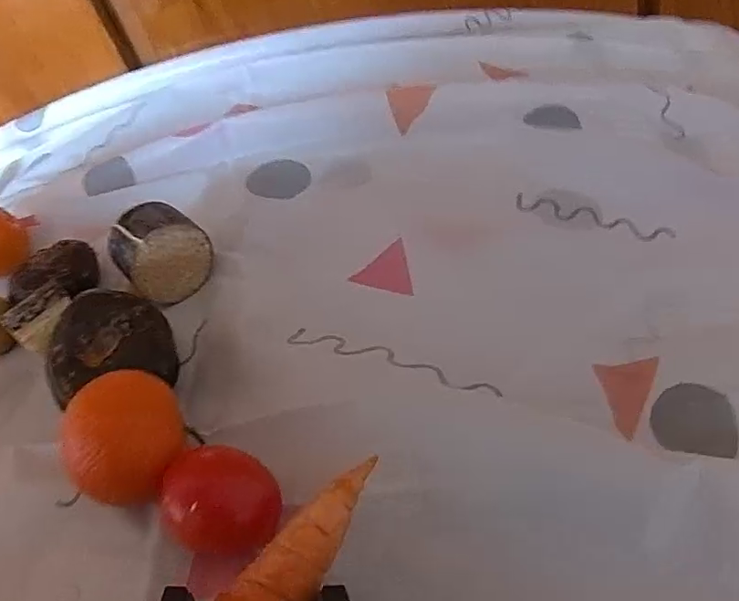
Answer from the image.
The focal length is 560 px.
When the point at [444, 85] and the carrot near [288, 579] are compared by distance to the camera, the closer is the carrot near [288, 579].
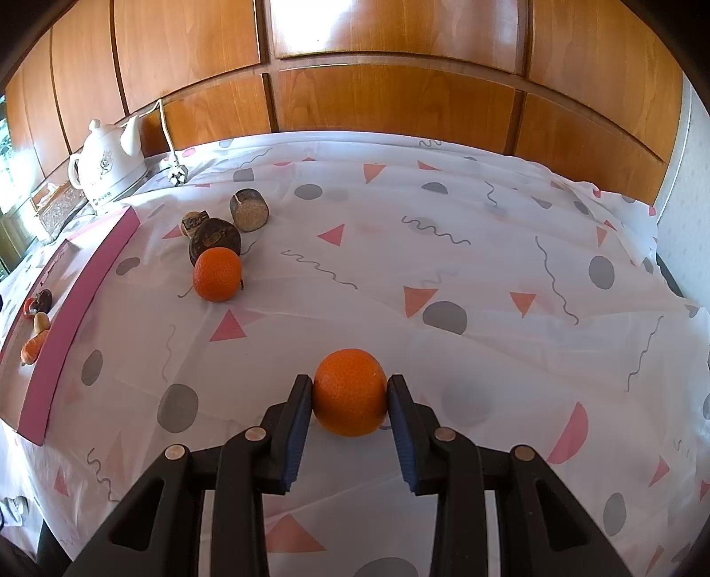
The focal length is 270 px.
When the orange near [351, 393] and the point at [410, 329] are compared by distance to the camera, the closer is the orange near [351, 393].
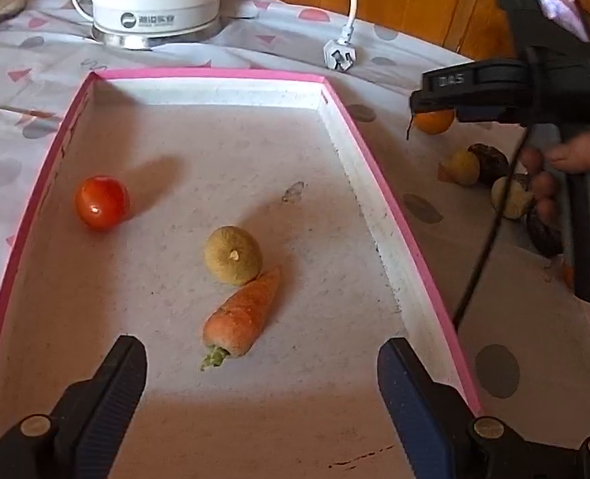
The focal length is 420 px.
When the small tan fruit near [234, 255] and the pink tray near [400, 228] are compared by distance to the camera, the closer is the small tan fruit.
